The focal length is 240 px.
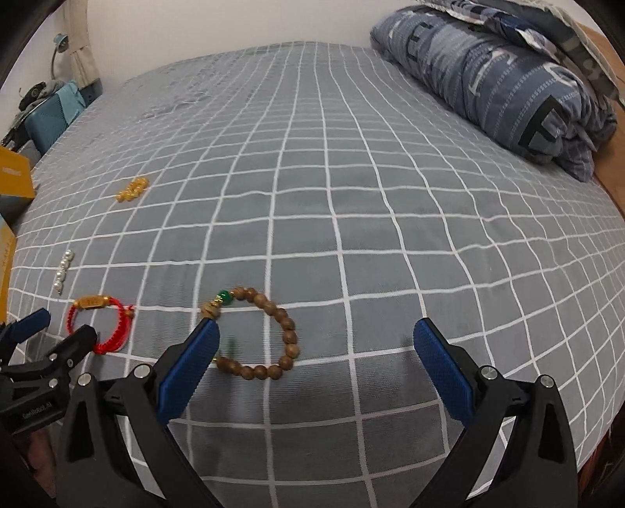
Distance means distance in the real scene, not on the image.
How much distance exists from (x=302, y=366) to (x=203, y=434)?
7.3cm

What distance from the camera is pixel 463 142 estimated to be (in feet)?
1.02

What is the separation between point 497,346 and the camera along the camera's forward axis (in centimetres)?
12.7

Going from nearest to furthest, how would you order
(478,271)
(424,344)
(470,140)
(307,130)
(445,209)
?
(424,344) < (478,271) < (445,209) < (307,130) < (470,140)

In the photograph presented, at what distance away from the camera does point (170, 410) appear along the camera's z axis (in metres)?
0.06

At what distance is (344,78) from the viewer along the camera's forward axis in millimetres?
541

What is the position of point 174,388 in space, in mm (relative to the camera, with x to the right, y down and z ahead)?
(-50, 46, 62)

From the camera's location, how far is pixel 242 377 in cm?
11.8

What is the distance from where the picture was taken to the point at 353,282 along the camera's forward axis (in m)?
0.15

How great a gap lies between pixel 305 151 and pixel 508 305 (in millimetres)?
251

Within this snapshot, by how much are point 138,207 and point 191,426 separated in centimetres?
20.9

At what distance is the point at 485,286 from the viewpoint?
0.504 ft

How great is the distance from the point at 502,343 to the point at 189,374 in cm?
19.0

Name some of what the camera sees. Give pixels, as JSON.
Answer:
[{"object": "folded blue duvet", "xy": [500, 74]}, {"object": "wooden bead bracelet", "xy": [260, 336]}, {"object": "red bracelet", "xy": [100, 322]}]

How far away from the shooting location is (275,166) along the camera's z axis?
0.761 feet

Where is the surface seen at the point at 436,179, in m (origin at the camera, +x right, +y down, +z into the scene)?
(0.123, -0.080, 0.226)

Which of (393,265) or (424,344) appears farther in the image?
(393,265)

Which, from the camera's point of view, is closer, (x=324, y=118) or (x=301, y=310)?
(x=301, y=310)
